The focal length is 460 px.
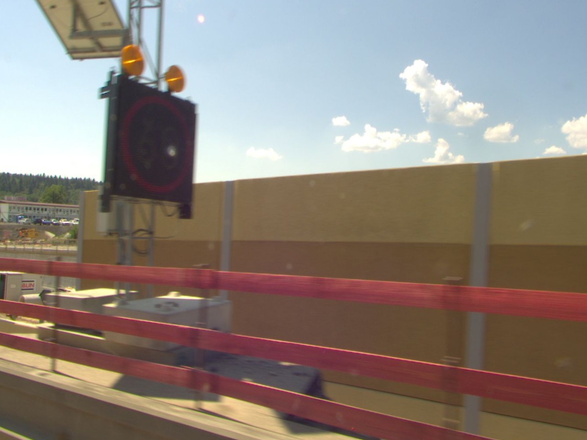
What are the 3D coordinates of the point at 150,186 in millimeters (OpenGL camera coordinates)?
(-1781, 397, -5661)

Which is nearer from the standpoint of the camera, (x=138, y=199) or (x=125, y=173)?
(x=125, y=173)

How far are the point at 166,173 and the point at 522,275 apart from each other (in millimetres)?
5346

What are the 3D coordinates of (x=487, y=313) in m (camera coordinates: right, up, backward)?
(2.97, -1.39, -7.23)

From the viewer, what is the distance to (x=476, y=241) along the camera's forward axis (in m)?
7.40

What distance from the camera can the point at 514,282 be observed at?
707 cm

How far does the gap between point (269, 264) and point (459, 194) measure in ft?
12.5

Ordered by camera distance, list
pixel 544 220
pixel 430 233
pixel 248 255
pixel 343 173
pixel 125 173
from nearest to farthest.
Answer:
1. pixel 125 173
2. pixel 544 220
3. pixel 430 233
4. pixel 343 173
5. pixel 248 255

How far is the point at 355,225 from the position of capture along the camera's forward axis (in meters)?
8.41

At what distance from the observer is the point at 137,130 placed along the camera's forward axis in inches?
214

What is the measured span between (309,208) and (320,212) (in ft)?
0.83

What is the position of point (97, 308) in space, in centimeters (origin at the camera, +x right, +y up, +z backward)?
(-258, -112, -595)

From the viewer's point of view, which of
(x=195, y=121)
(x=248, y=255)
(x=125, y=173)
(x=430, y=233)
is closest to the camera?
(x=125, y=173)

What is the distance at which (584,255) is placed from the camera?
667 centimetres

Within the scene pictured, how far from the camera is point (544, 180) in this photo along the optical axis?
6951mm

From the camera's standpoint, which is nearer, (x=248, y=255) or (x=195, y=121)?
(x=195, y=121)

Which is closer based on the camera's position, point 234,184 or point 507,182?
point 507,182

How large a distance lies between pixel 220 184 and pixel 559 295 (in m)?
6.52

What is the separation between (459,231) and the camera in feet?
24.6

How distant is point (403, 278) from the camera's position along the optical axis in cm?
790

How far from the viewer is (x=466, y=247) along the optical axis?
24.4 feet

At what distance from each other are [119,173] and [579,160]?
6265 millimetres

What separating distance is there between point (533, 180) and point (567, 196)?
0.50 meters
